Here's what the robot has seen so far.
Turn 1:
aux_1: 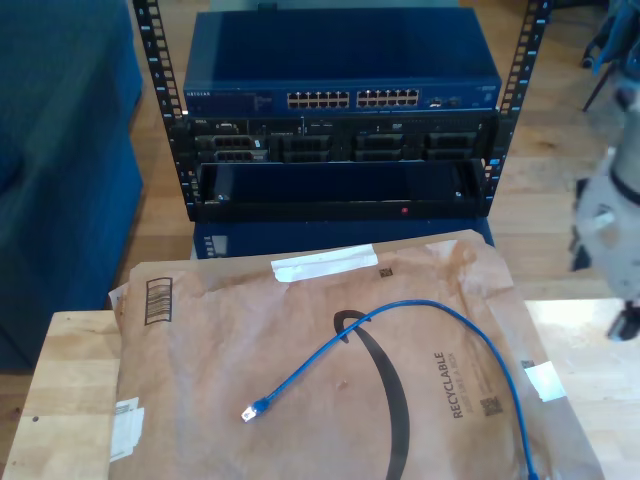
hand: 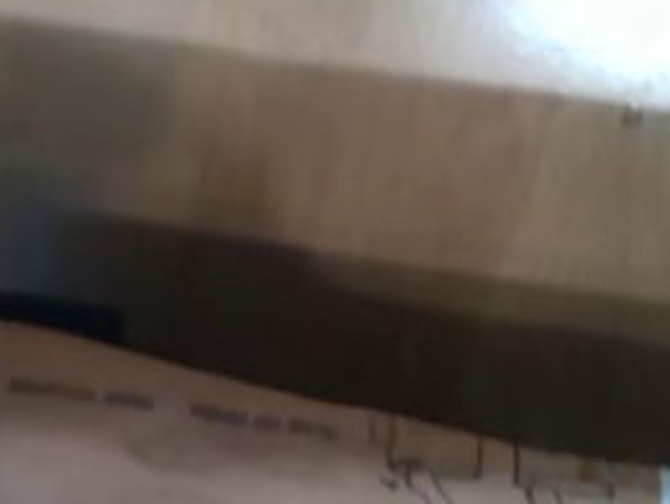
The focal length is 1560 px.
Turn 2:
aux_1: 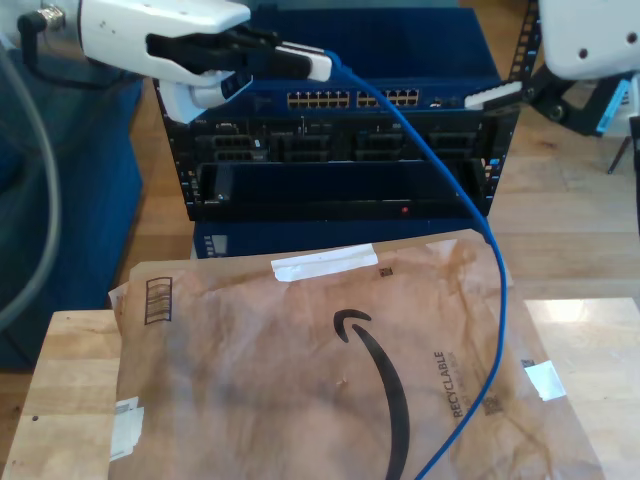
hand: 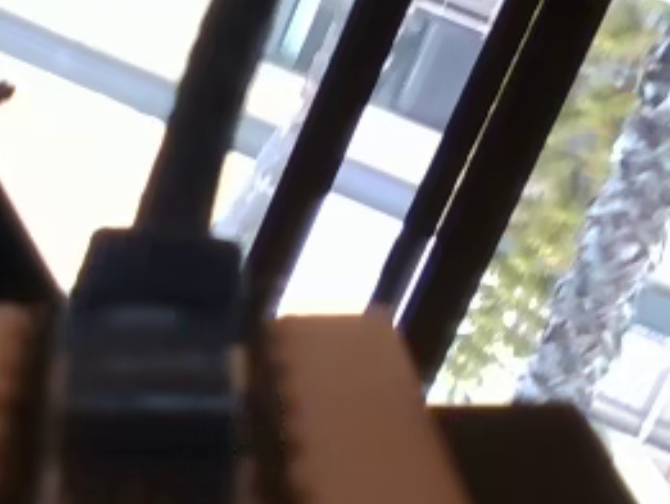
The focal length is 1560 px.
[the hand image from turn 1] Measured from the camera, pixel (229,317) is 14.7 inches away.
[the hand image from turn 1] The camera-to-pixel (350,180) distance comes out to 13.9 inches.
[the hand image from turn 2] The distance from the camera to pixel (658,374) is 120.7 inches.
